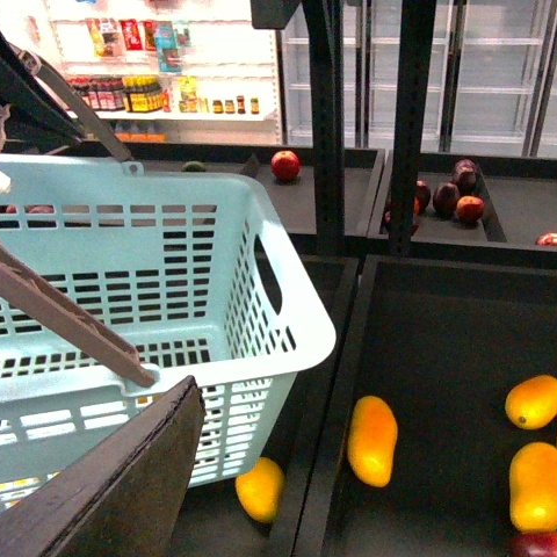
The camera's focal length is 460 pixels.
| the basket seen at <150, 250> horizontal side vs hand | Left. |
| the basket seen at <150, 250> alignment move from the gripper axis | Left by 8.2 in / down by 5.4 in. |
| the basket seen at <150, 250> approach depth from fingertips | 13.7 in. |
